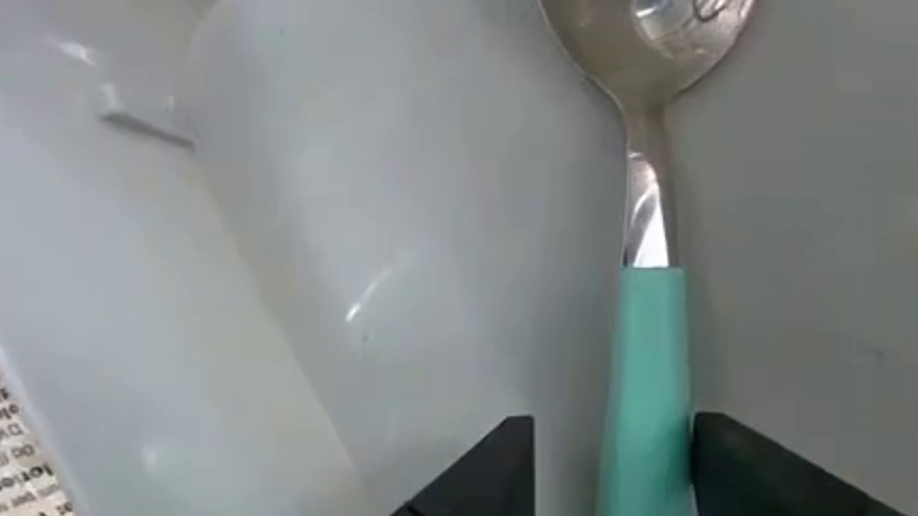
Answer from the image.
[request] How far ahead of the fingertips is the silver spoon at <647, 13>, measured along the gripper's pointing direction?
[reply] 0.8 in
